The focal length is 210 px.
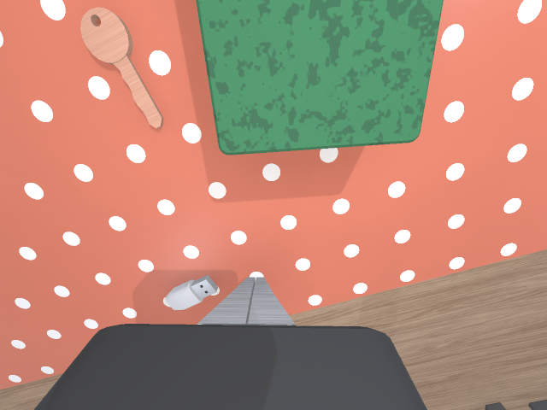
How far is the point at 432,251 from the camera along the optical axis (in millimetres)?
137

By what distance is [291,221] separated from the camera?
12.7 centimetres

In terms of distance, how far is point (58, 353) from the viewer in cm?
16.6

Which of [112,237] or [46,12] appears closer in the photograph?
[46,12]

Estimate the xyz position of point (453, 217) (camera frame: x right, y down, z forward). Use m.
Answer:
(0.108, 0.007, 0.128)

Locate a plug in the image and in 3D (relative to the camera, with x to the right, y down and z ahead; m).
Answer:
(191, 293), at (-0.052, 0.056, 0.134)

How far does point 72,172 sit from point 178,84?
0.250 feet

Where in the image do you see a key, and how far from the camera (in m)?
[118, 53], 0.093 m

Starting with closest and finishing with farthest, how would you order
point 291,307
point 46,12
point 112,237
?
point 46,12
point 112,237
point 291,307

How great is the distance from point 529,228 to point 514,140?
6.1 cm

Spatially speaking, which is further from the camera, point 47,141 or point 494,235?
point 494,235

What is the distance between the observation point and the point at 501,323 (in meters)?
1.087

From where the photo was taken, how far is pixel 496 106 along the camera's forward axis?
0.347ft

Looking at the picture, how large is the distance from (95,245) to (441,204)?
0.210 metres

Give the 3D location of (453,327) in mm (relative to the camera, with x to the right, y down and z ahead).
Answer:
(925, 631, 1093)

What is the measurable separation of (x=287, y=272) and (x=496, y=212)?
0.430 feet

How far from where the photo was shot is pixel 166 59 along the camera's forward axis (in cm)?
9.7

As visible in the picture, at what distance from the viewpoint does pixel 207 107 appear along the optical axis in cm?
10.4

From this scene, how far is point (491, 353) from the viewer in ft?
3.837
